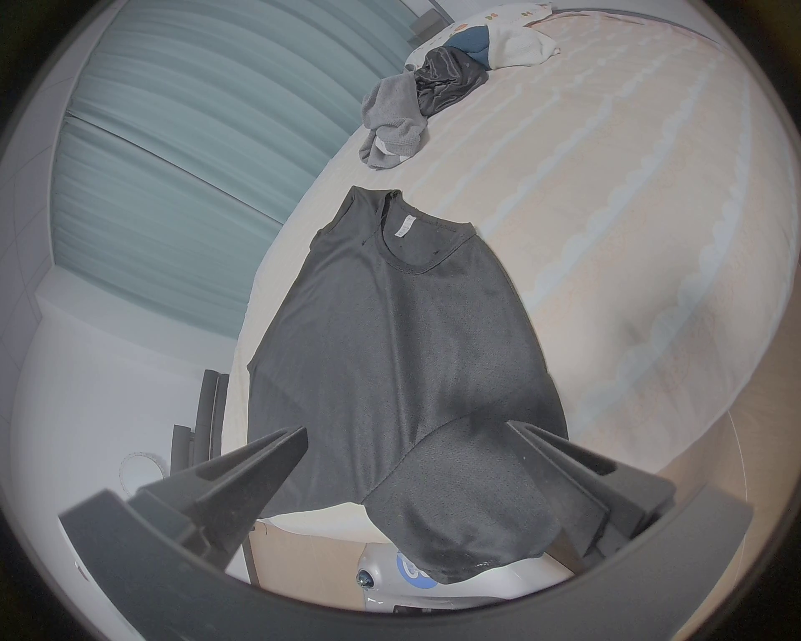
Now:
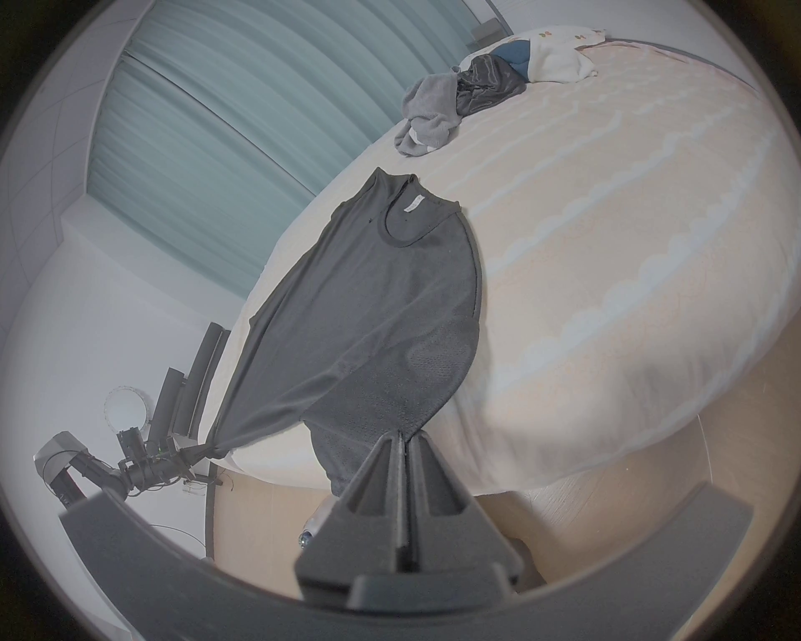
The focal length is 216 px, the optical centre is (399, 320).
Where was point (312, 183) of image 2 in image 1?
[276, 212]
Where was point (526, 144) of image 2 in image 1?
[516, 143]
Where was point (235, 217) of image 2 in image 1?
[208, 260]
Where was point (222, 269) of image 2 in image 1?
[205, 314]
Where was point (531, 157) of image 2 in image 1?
[529, 159]
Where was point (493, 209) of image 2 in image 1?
[506, 228]
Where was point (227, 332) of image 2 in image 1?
[224, 376]
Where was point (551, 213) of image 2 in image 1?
[575, 230]
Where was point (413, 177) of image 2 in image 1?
[397, 192]
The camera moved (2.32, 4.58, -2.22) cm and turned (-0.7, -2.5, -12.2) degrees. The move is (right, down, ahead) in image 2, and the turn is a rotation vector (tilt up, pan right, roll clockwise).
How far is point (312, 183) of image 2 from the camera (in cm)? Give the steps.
In image 1: (276, 212)
Lens distortion: too large to triangulate
Estimated depth ≈ 140.2 cm
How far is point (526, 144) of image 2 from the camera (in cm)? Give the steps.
In image 1: (516, 143)
Lens distortion: too large to triangulate
Estimated depth ≈ 19.1 cm
